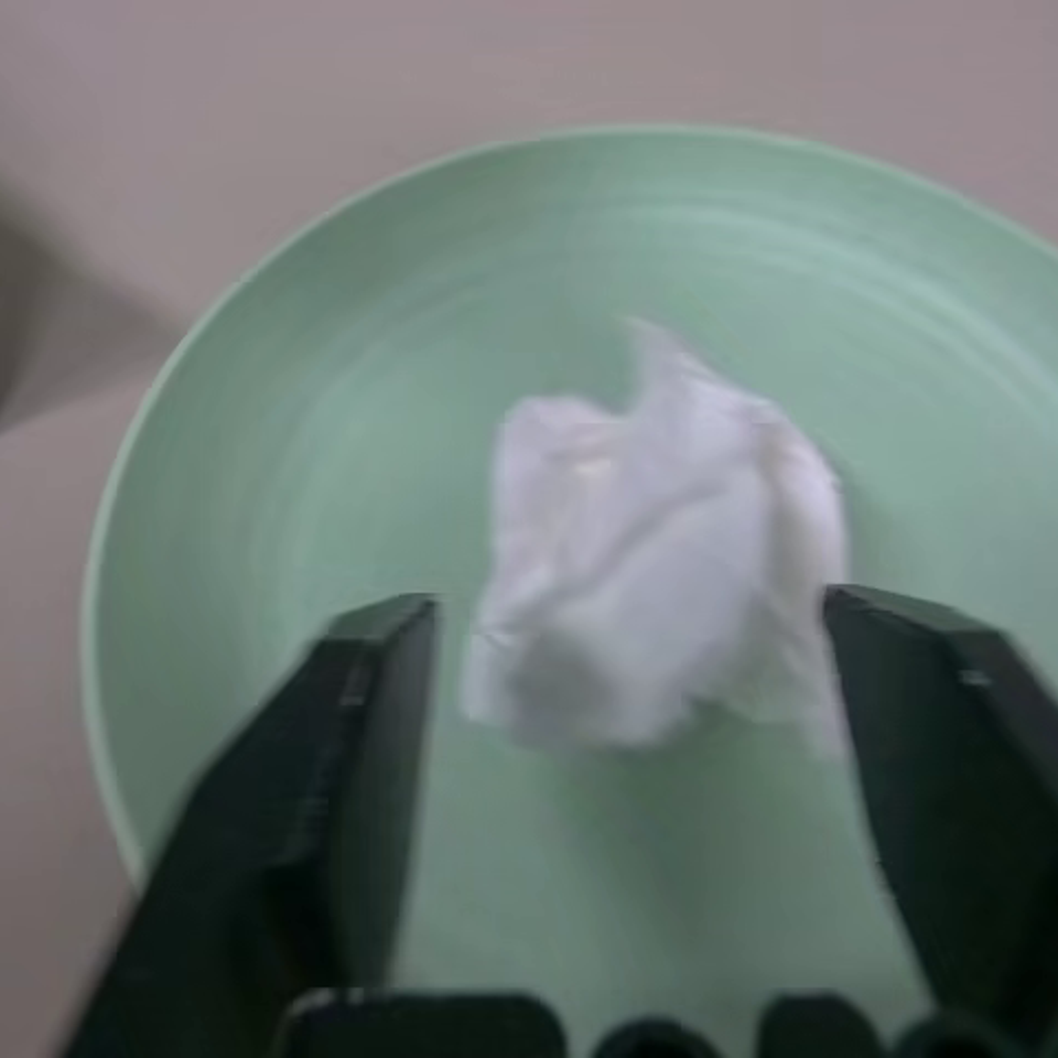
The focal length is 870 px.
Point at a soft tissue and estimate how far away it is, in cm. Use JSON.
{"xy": [657, 565], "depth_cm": 13.4}
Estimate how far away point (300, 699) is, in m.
0.074
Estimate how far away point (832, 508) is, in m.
0.149
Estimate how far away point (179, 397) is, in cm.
15.3
